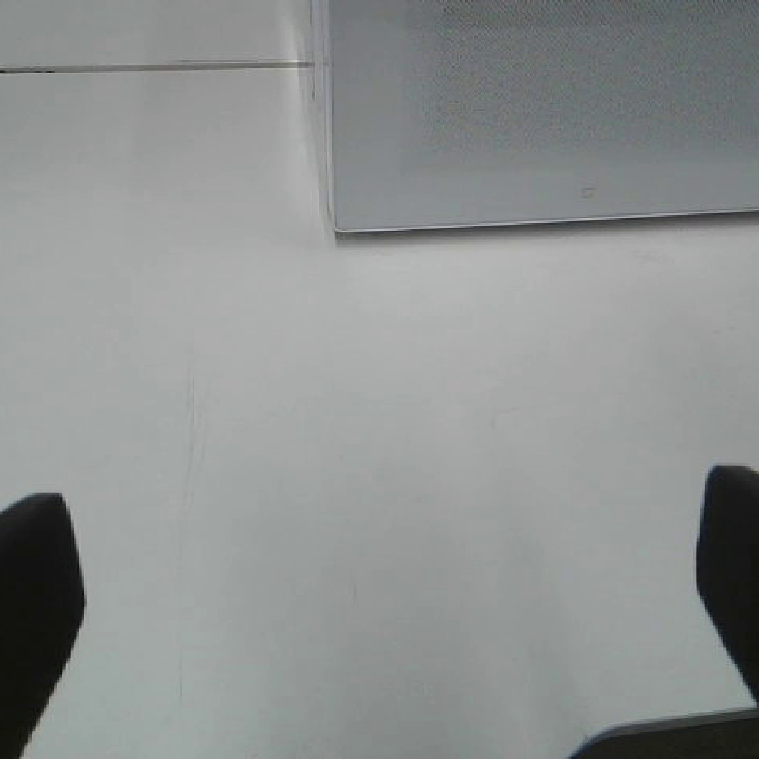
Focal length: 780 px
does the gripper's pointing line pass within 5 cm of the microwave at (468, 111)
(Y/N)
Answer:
N
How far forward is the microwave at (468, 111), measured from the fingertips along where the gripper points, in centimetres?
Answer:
39
